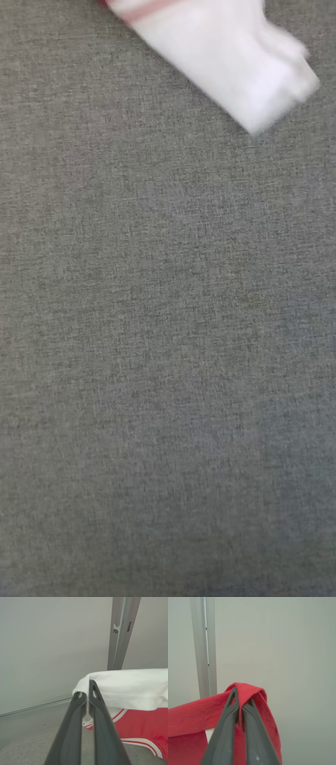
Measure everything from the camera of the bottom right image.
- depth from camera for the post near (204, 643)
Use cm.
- About 34.7 cm.
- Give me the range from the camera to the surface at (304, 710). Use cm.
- About 36.9 cm.
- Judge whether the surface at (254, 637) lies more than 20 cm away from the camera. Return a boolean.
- True
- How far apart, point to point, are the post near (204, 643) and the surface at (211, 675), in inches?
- About 4.2 in.
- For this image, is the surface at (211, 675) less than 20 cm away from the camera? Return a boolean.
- False
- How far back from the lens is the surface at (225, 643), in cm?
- About 33.9 cm.
